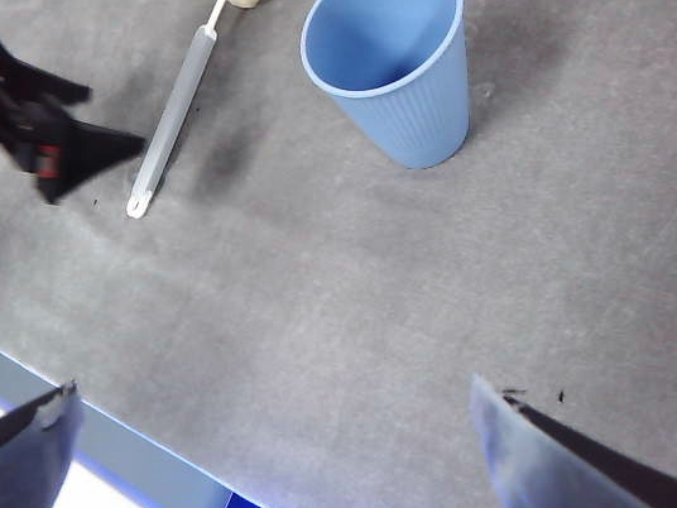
jaw alignment to the blue ribbed plastic cup seen at (383,49): right: 6 centimetres; up: 8 centimetres
fingertip plane to the blue ribbed plastic cup seen at (383,49): 26 centimetres
